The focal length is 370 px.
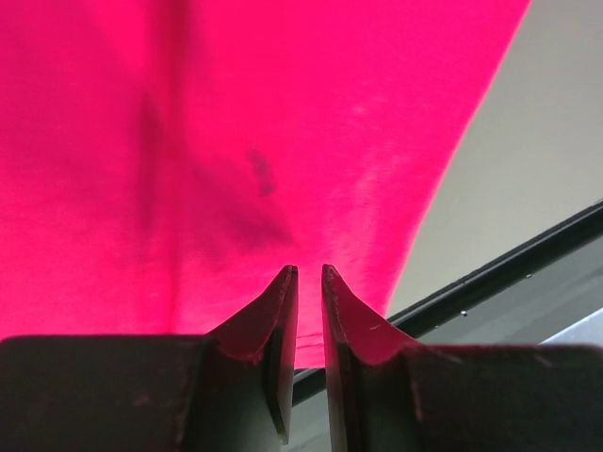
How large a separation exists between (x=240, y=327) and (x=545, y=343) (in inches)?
13.79

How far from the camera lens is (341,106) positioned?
12.4 cm

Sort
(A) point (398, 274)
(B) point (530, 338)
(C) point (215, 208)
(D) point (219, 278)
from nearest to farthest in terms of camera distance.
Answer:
(C) point (215, 208), (D) point (219, 278), (A) point (398, 274), (B) point (530, 338)

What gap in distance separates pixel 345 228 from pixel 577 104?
12.2cm

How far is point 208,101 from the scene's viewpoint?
0.109m

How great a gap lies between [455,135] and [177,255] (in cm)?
12.2

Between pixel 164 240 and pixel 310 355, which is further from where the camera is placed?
pixel 310 355

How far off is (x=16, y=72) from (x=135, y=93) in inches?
1.05

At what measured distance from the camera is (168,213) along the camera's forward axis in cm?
12.8

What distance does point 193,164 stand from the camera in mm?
120

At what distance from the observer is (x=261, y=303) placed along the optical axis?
101 millimetres

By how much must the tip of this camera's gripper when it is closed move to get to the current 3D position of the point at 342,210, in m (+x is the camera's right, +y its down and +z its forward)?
(0.014, -0.026, 0.005)

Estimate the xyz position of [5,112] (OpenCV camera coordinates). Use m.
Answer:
(-0.078, -0.029, 0.094)

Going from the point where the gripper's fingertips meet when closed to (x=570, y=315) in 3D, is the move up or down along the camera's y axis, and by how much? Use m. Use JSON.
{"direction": "down", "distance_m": 0.059}

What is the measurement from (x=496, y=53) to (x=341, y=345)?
0.124 metres

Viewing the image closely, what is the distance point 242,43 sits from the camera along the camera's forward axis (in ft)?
0.337

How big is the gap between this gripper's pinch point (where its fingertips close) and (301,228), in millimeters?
19

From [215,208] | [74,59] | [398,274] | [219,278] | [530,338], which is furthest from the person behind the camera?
[530,338]

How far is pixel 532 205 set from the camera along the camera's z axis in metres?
0.205

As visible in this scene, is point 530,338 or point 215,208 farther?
point 530,338

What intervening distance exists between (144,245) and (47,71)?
0.203 ft

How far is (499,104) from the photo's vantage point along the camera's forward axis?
0.497ft

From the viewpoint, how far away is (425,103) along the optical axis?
0.136m

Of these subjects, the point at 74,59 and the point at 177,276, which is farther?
the point at 177,276

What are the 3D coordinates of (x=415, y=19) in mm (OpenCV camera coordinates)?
(34, -65, 115)

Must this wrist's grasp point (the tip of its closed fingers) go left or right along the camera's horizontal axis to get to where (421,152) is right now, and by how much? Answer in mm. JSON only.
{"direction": "right", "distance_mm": 46}

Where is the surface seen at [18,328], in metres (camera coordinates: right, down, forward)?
(-0.108, 0.038, 0.137)
